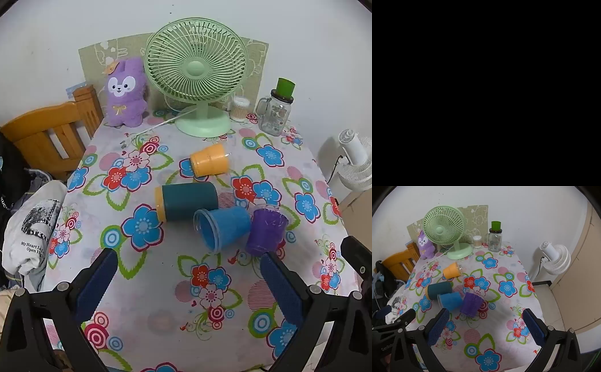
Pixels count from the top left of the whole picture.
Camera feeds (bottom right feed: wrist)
What's the camera's distance to the green fan seen at (446, 228)? Measure in centimeters. Digits only. 29.5
Which is nearest the camera out of the purple cup seen at (471, 304) and the green cup seen at (496, 225)? purple cup
Which is farther away in this picture, the surface at (486, 299) or the surface at (529, 220)? surface at (529, 220)
depth from camera for the surface at (488, 221)
Measure in centimeters. Digits only. 47.5
Between the surface at (486, 345) and the surface at (473, 287), which is nearer the lens? surface at (486, 345)
Depth estimate for the surface at (471, 337), please. Measure in centimeters. Digits only. 25.6
does the camera sit more than 82 cm from the surface at (527, 292)
Write 1 for yes and 0 for no. 0
distance from the green cup seen at (496, 225) to the purple cup seen at (471, 304)? Measure in centimeters. Digits only. 40.6
